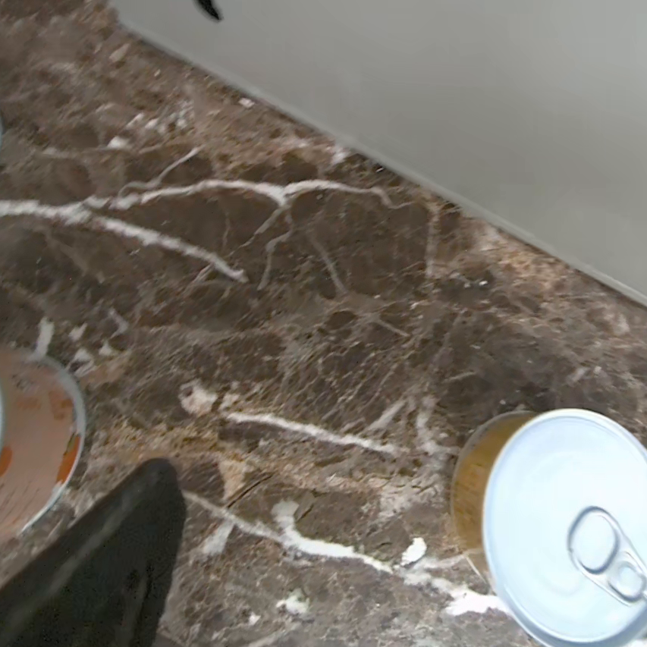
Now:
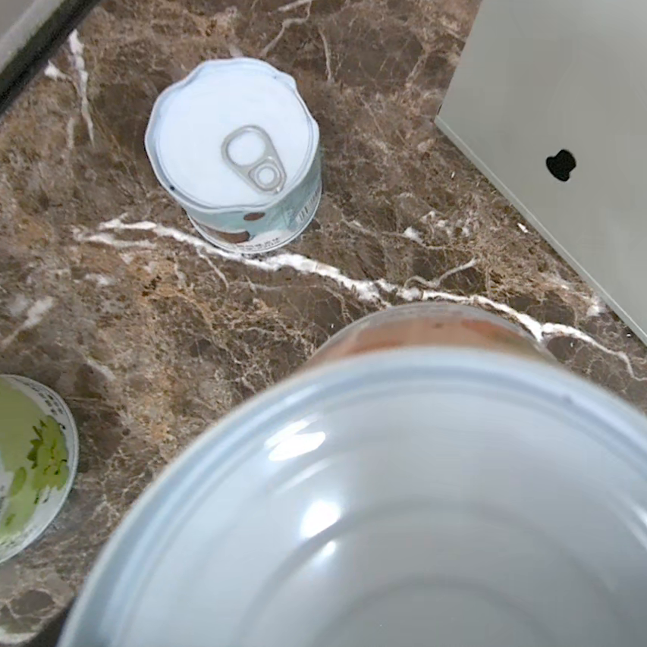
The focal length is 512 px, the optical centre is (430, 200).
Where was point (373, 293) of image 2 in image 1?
[82, 214]
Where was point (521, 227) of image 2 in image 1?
[244, 102]
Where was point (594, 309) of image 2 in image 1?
[338, 157]
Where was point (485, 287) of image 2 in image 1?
[212, 170]
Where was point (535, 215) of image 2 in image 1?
[251, 85]
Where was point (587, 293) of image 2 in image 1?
[328, 144]
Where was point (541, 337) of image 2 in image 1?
[285, 199]
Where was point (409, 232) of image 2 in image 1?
[115, 142]
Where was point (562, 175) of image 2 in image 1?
[215, 12]
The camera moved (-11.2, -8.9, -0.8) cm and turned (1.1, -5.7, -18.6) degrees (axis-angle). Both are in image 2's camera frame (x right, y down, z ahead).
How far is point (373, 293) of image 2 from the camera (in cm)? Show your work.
Match in image 1: (82, 214)
Lens distortion: small
Without the rotation = (82, 214) rotated by (-1.1, 5.7, 18.6) degrees = (163, 125)
Shift in x = 163 - 373 = -210 px
Pixels from centre = 163 - 430 = -267 px
Depth = (focal length * move right - pixels from centre * move ahead) / shift = (512 * (-11.2) - (-267) * (-0.8)) / (-210) = (-5734.4 - 213.6) / (-210) = -5948 / (-210) = 28.3 cm
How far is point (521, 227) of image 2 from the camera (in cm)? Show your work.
Match in image 1: (244, 102)
Lens distortion: small
Without the rotation = (244, 102) rotated by (-1.1, 5.7, 18.6) degrees = (337, 70)
Shift in x = 337 - 521 = -184 px
Pixels from centre = 337 - 430 = -93 px
Depth = (focal length * move right - pixels from centre * move ahead) / shift = (512 * (-11.2) - (-93) * (-0.8)) / (-184) = (-5734.4 - 74.4) / (-184) = -5808.8 / (-184) = 31.6 cm
